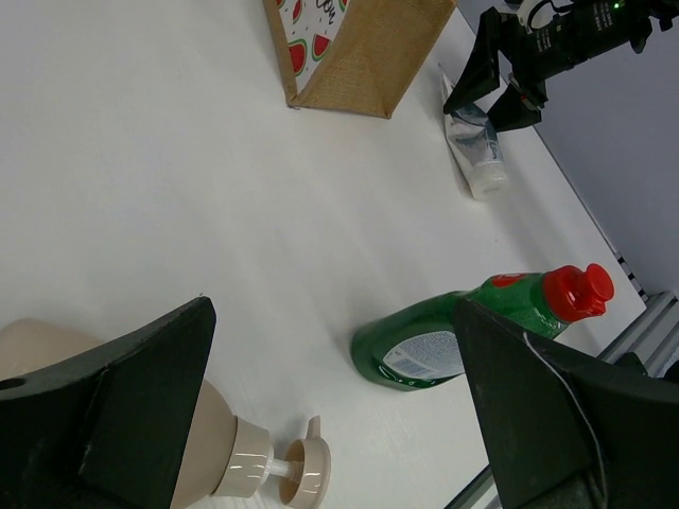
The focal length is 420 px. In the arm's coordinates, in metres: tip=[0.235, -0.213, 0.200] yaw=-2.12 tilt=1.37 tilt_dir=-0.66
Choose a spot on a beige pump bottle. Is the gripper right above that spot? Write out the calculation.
Beige pump bottle: pixel (229, 460)
Where the gripper would land: (220, 390)
Gap right in the picture: about 0.000 m
Gap up in the picture: about -0.047 m
Picture right, in the arm's axes = (cos(yaw), sin(yaw)) = (cos(-2.12), sin(-2.12)) = (-0.522, -0.853)
Picture up, in the arm's axes = (-sin(yaw), cos(yaw)) = (0.853, -0.522)
Move = gap right * picture right + gap up * picture up = 0.000 * (-0.522, -0.853) + (-0.047) * (0.853, -0.522) = (-0.040, 0.025) m
Target = tip + move = (0.235, -0.213) + (-0.040, 0.025) = (0.195, -0.188) m
Length of the move = sqrt((-0.040)^2 + 0.025^2) = 0.047 m
Lined up (within 0.02 m)? 0.047 >= 0.02, so no
